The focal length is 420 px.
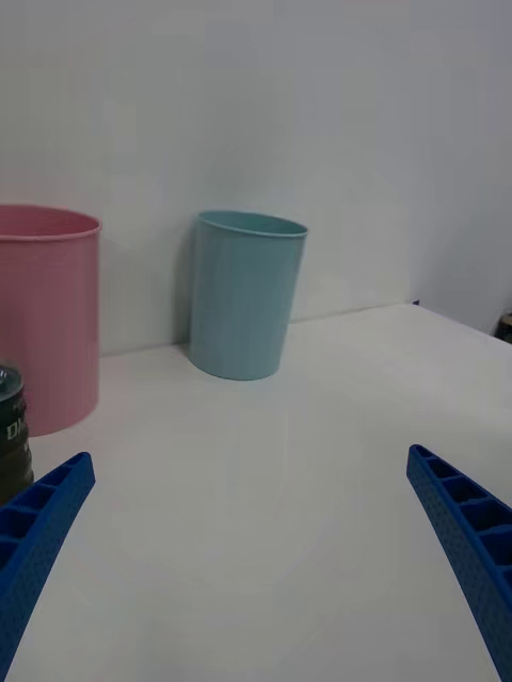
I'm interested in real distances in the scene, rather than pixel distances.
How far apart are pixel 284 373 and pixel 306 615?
39.0 centimetres

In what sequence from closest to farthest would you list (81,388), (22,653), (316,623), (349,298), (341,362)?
1. (22,653)
2. (316,623)
3. (81,388)
4. (341,362)
5. (349,298)

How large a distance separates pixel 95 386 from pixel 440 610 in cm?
41.8

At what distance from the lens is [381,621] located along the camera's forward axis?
31.3cm

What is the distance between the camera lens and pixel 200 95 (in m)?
0.555

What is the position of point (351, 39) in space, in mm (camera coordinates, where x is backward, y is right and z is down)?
(-641, 150, -469)

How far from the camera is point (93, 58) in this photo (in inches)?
18.56

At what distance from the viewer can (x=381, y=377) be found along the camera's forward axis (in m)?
0.692

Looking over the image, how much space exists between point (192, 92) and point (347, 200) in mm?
355

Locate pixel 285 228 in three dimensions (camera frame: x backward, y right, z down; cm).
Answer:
(-65.3, 4.8, -17.9)

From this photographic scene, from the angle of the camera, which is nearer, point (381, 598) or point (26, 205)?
point (381, 598)

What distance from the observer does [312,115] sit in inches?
26.05

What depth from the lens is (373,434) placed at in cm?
54.0

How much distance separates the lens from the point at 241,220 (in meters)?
0.659

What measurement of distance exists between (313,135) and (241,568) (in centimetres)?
63.3

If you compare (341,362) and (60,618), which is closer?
(60,618)

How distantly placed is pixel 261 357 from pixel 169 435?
0.194 m

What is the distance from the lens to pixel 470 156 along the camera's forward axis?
3.057ft

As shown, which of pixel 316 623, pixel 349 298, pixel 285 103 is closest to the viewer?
pixel 316 623

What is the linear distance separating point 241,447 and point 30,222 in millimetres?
366

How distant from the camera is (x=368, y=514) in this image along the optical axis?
0.411 meters

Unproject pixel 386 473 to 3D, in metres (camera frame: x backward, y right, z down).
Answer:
(-0.470, 0.149, 0.147)

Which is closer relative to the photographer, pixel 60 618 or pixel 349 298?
pixel 60 618
